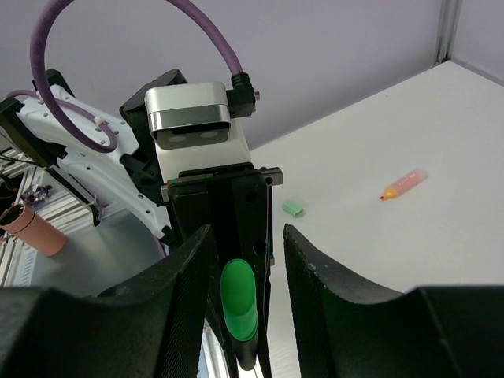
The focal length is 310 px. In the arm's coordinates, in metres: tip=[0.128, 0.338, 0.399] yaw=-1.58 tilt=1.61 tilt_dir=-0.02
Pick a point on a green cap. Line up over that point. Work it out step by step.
Green cap: at (237, 279)
Spot straight below the gripper: below the image
Offset right in the image ≈ -0.007 m
Offset up in the image ≈ -0.018 m (as if seen from straight overhead; perspective puts the point's pixel above the landing spot)
Image right, in the arm's axes = (cos(yaw), sin(yaw)) = (cos(-1.58), sin(-1.58)) = (-0.009, -1.000)
Image up, in the arm's axes = (-sin(yaw), cos(yaw)) = (1.000, -0.009)
Move = offset right · image right + offset up · image up = -0.007 · (-0.009, -1.000) + (-0.018) · (1.000, -0.009) = (-0.018, 0.007) m
New position = tip + move = (0.128, 0.338) + (-0.018, 0.007) = (0.110, 0.345) m
Length of the move = √((-0.018)² + 0.007²) = 0.019 m
Lined up to begin with (within 0.02 m)? 0.019 < 0.02, so yes
